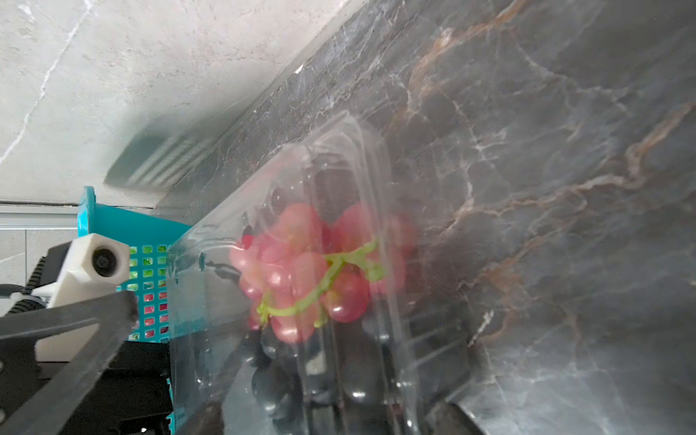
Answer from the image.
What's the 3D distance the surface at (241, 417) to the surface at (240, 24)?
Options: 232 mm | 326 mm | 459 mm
232 mm
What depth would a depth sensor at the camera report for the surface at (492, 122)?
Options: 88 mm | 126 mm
126 mm
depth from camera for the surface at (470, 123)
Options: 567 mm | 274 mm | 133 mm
133 mm
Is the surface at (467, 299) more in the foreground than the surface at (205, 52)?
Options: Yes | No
Yes
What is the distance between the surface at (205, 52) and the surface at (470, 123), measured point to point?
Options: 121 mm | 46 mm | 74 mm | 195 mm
195 mm
